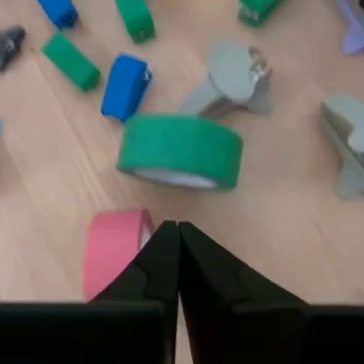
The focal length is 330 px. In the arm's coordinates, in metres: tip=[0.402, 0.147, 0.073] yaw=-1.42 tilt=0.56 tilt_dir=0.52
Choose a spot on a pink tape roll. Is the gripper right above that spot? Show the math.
Pink tape roll: at (115, 254)
Where the gripper would land: (200, 236)
Offset right in the image ≈ -0.031 m
Offset up in the image ≈ -0.006 m
Image right, in the arm's axes = (cos(yaw), sin(yaw)) = (cos(-1.42), sin(-1.42)) = (0.150, -0.989)
Image up, in the arm's axes = (-sin(yaw), cos(yaw)) = (0.989, 0.150)
Move = offset right * image right + offset up * image up = -0.031 * (0.150, -0.989) + (-0.006) * (0.989, 0.150) = (-0.011, 0.030) m
Goal = tip + move = (0.402, 0.147) + (-0.011, 0.030) = (0.391, 0.177) m
Length of the move = sqrt((-0.011)^2 + 0.030^2) = 0.032 m
Lined up (within 0.02 m)? 0.032 >= 0.02, so no
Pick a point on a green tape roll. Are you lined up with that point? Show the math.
Green tape roll: at (181, 150)
Where the gripper would land: (200, 236)
Offset right in the image ≈ -0.002 m
Offset up in the image ≈ 0.038 m
Image right, in the arm's axes = (cos(yaw), sin(yaw)) = (cos(-1.42), sin(-1.42)) = (0.150, -0.989)
Image up, in the arm's axes = (-sin(yaw), cos(yaw)) = (0.989, 0.150)
Move = offset right * image right + offset up * image up = -0.002 * (0.150, -0.989) + 0.038 * (0.989, 0.150) = (0.037, 0.008) m
Goal = tip + move = (0.402, 0.147) + (0.037, 0.008) = (0.439, 0.155) m
Length of the move = sqrt(0.037^2 + 0.008^2) = 0.038 m
Lined up (within 0.02 m)? 0.038 >= 0.02, so no
